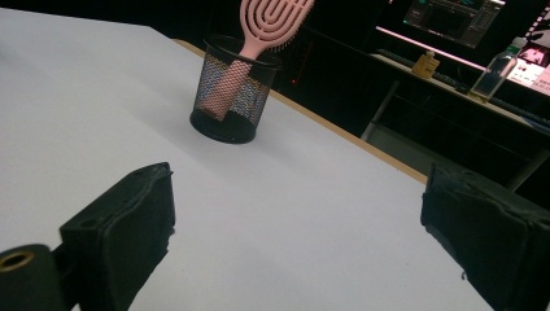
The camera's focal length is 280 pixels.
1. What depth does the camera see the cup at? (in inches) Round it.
12 inches
